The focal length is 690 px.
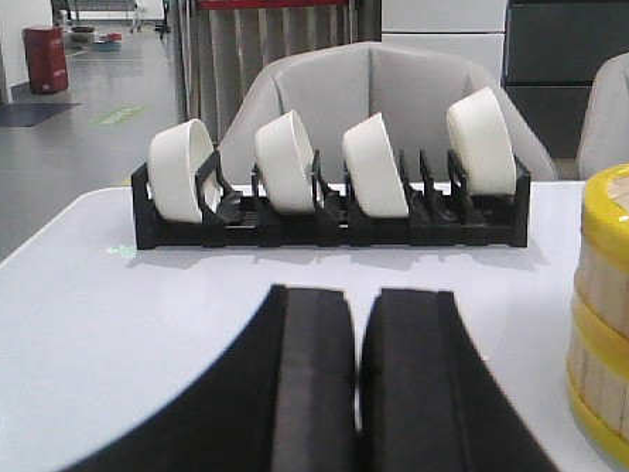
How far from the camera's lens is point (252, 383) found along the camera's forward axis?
0.300 feet

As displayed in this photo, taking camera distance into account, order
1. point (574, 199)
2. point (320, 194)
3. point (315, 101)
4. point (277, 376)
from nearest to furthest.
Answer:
point (277, 376) < point (320, 194) < point (574, 199) < point (315, 101)

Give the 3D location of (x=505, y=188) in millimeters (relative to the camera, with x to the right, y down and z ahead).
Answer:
(197, -49, 705)

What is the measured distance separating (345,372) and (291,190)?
61.8 centimetres

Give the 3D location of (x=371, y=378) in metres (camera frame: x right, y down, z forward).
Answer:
(0.008, 0.020, 0.099)

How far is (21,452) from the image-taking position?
1.443 ft

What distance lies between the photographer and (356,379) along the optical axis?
0.102 m

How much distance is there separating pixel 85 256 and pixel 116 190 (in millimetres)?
224

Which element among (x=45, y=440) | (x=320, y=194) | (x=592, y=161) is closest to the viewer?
(x=45, y=440)

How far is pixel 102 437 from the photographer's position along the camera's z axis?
44.9cm

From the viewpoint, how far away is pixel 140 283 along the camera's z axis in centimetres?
65.5

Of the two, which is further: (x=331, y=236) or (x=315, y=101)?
(x=315, y=101)

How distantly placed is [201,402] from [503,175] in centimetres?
64.3

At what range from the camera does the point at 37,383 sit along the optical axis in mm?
509

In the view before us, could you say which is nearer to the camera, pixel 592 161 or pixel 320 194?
pixel 320 194

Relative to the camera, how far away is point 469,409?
3.53 inches

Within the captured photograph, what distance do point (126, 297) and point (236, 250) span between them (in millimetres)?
129

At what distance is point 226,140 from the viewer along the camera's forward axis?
98.8 centimetres

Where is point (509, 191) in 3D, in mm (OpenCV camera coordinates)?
(203, -46, 709)

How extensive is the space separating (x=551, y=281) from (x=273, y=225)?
0.280 metres

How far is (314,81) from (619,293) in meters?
0.740

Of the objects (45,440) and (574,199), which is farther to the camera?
(574,199)

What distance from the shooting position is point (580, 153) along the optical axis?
0.994m
